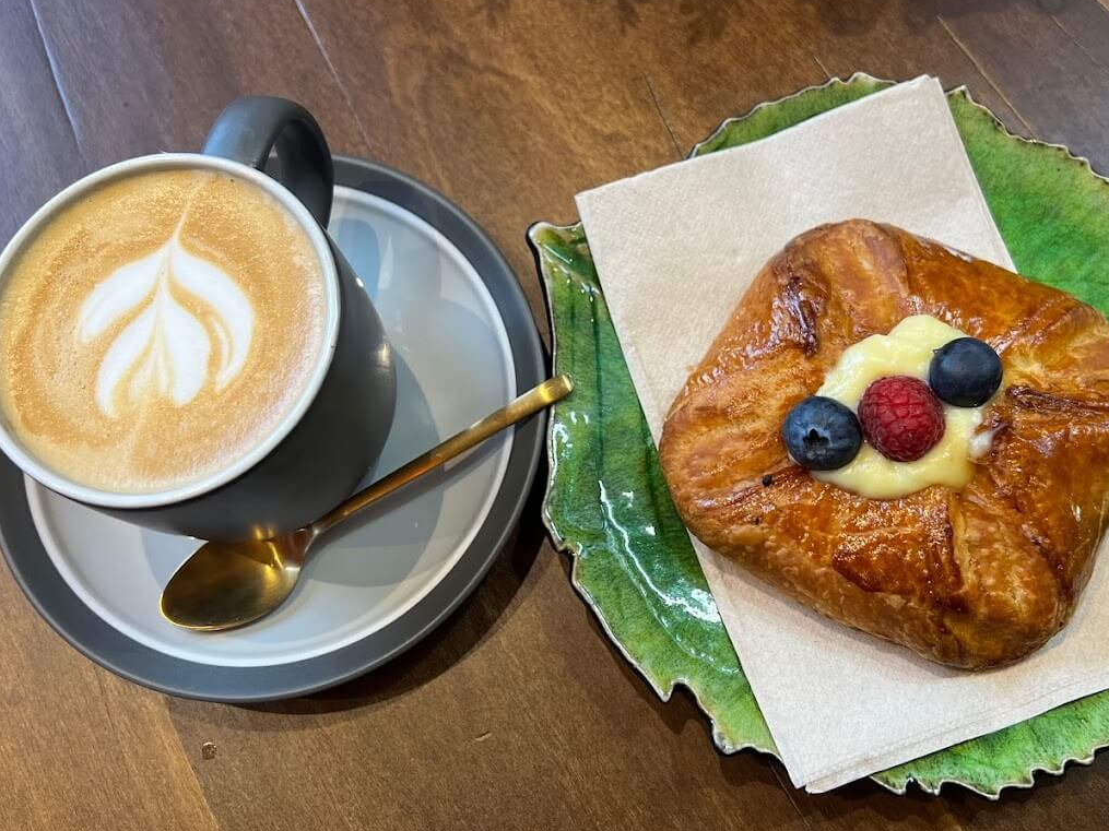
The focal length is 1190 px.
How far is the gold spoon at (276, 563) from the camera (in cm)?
30.7
